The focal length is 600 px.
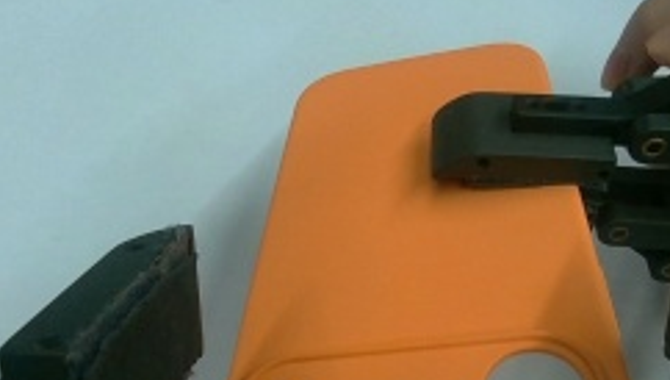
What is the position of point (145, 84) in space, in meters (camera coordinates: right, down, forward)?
(-0.080, -0.045, 0.267)

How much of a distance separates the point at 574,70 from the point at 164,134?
8.34 inches

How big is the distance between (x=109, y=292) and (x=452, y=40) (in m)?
0.275

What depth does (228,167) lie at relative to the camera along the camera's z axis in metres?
0.243

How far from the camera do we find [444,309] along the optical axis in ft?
0.297

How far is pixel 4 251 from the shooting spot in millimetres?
208

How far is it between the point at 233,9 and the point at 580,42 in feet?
0.625

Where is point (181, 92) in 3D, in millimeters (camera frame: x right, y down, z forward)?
(-65, -41, 267)

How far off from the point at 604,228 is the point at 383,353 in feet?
0.273

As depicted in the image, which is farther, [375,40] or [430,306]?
[375,40]

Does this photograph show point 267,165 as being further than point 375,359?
Yes

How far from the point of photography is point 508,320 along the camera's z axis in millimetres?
88

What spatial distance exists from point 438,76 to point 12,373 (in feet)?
0.417

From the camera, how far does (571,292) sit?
0.092 m

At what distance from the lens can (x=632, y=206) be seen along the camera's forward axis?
14.2 cm

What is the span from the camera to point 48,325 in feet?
0.224

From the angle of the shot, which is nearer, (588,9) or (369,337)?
(369,337)

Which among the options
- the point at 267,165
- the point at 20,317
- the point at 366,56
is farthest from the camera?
the point at 366,56

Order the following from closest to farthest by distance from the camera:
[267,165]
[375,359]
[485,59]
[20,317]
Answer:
[375,359]
[485,59]
[20,317]
[267,165]

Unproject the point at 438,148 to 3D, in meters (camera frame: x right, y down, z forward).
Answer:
(0.022, -0.009, 0.127)

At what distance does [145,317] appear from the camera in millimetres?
78

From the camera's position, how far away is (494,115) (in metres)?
0.130

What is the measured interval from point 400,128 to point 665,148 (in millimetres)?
58
